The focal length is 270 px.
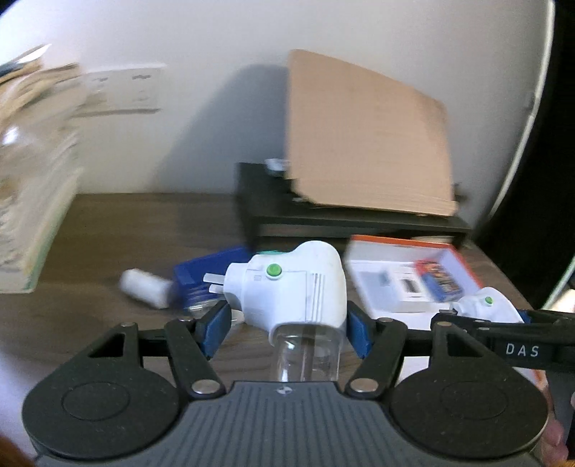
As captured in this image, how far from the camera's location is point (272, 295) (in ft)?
0.409

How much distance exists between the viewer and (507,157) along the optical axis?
0.702 m

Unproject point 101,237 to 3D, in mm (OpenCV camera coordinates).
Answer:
(-290, -12, 349)

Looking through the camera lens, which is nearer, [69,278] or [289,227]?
[69,278]

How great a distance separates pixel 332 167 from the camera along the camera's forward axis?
40.2 cm

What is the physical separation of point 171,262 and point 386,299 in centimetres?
31.1

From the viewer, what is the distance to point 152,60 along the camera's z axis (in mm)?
344

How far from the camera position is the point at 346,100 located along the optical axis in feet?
1.325

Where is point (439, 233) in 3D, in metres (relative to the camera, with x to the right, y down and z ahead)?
(0.323, -0.024, 0.505)

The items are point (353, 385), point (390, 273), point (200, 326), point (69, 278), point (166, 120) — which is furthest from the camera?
point (166, 120)

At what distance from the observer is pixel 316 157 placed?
0.393 metres

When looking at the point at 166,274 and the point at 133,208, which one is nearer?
the point at 166,274

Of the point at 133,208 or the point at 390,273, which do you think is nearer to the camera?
the point at 390,273

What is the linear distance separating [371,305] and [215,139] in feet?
1.305

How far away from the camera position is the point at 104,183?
447 mm

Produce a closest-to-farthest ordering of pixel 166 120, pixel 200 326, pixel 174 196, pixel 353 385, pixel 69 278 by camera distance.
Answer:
pixel 353 385
pixel 200 326
pixel 69 278
pixel 166 120
pixel 174 196

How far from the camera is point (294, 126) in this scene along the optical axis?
1.244 ft

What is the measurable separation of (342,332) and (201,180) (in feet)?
1.545

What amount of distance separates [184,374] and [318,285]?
0.074 metres

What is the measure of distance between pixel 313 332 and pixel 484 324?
4.42 inches

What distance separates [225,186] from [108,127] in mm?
275

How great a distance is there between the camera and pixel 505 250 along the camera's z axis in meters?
0.747

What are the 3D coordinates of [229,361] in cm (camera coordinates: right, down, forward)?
(-5.8, 11.9, 25.3)
